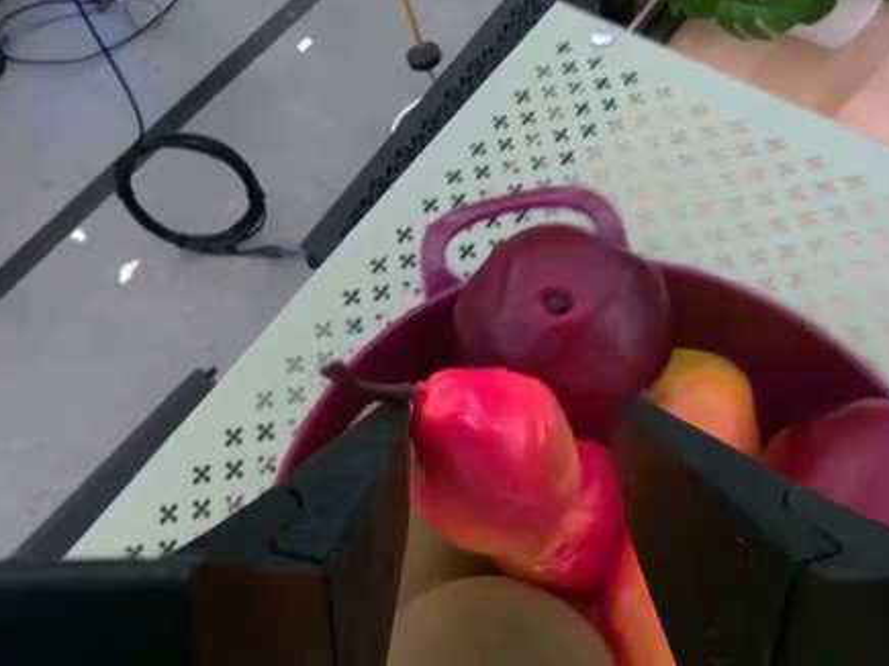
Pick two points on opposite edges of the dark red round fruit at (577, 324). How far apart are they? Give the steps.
Actual span ≈ 4.0 cm
Edge pixels: (480, 268), (659, 372)
Span in the image = √((659 − 480)² + (372 − 268)²) = 207 px
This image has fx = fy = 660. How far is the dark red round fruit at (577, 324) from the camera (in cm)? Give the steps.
Distance from the camera = focal length × actual span ÷ span in the image = 660 × 4.0 ÷ 207 = 12.8 cm
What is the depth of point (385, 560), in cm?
8.4
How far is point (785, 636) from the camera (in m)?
0.060
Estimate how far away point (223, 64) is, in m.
1.707
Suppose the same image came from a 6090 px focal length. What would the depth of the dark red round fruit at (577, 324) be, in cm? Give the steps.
Distance from the camera = focal length × actual span ÷ span in the image = 6090 × 4.0 ÷ 207 = 117.7 cm
